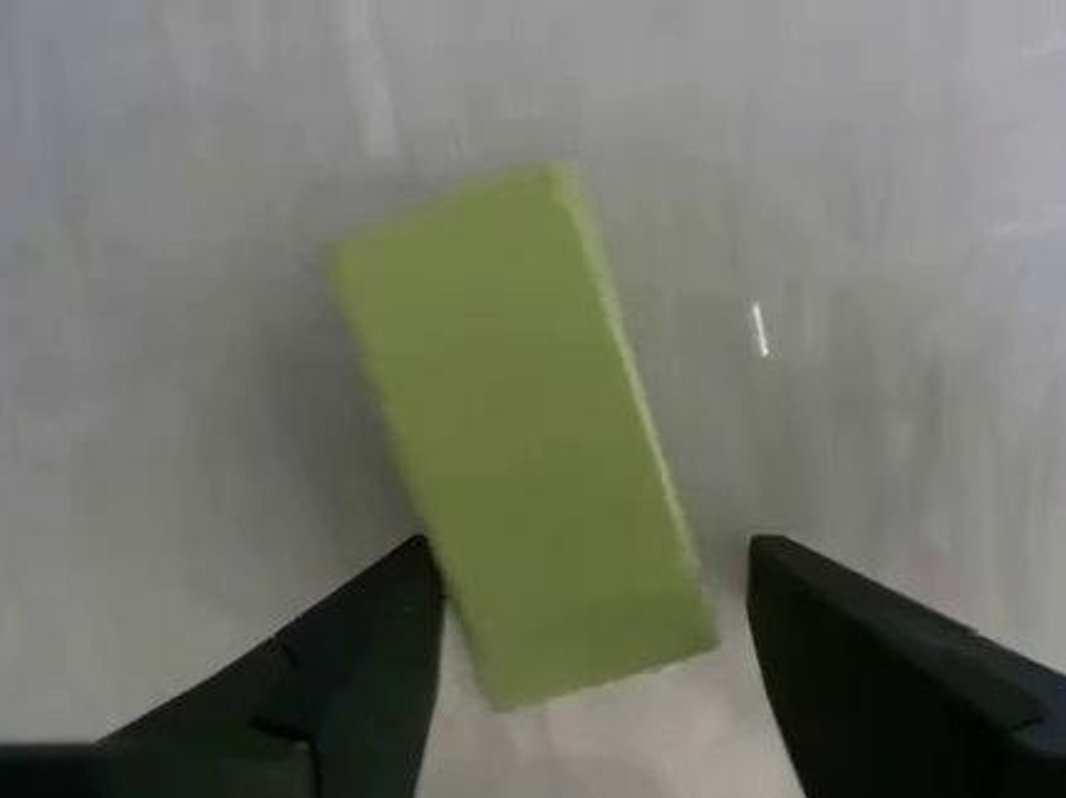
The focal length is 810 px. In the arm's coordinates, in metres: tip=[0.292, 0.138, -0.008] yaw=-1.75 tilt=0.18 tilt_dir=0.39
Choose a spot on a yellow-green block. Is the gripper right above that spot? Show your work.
Yellow-green block: pixel (521, 434)
Spot straight below the gripper: (616, 577)
Gap right in the picture ≈ -0.011 m
Gap up in the picture ≈ 0.022 m
Picture right, in the arm's axes = (cos(yaw), sin(yaw)) = (cos(-1.75), sin(-1.75)) = (-0.178, -0.984)
Picture up, in the arm's axes = (-sin(yaw), cos(yaw)) = (0.984, -0.178)
Move = gap right * picture right + gap up * picture up = -0.011 * (-0.178, -0.984) + 0.022 * (0.984, -0.178) = (0.024, 0.007) m
Goal = tip + move = (0.292, 0.138) + (0.024, 0.007) = (0.316, 0.145) m
Length of the move = sqrt(0.024^2 + 0.007^2) = 0.025 m
Lined up (within 0.02 m)? 0.025 >= 0.02, so no
